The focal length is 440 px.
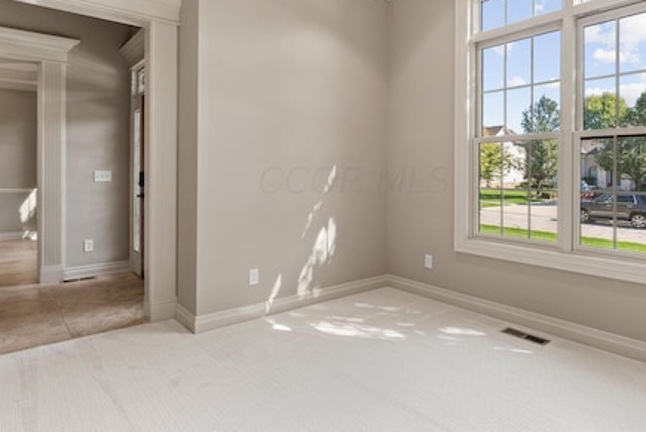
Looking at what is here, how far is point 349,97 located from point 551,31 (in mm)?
1783

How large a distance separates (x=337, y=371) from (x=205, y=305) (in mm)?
1213

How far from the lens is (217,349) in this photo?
304 cm

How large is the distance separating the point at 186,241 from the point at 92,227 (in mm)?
2187

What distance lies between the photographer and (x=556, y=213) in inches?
126

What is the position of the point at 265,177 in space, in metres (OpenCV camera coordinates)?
(-0.46, -0.32, 3.61)

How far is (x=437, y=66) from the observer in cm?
383

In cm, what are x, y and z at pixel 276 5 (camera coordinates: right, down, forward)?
(-37, -174, 354)

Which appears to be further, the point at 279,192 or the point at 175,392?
the point at 279,192

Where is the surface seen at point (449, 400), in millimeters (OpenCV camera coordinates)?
(660, 943, 2328)

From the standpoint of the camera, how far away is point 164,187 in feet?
11.6

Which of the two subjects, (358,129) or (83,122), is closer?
(358,129)

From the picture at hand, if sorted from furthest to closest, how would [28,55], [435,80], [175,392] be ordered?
[28,55]
[435,80]
[175,392]

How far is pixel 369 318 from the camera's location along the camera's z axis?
3619 millimetres

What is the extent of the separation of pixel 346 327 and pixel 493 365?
113cm

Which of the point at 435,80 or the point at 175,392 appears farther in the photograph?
the point at 435,80

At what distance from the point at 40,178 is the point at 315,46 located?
316 cm

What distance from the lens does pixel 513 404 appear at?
7.42 feet

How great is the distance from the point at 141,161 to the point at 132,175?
294 mm

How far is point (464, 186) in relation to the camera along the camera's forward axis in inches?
145

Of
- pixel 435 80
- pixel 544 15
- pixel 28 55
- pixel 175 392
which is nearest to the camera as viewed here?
pixel 175 392

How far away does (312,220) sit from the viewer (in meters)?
3.94

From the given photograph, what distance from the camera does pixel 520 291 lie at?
335 centimetres
